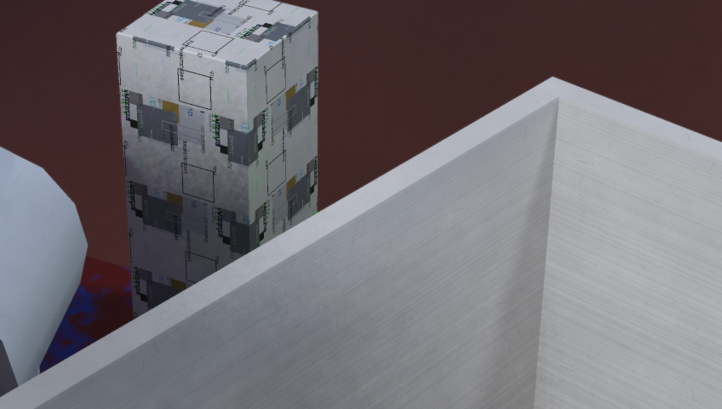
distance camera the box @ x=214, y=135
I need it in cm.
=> 87.1 centimeters.
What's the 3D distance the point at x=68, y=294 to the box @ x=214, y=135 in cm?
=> 11.9 centimeters.
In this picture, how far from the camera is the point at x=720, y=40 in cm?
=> 300.1 centimeters.
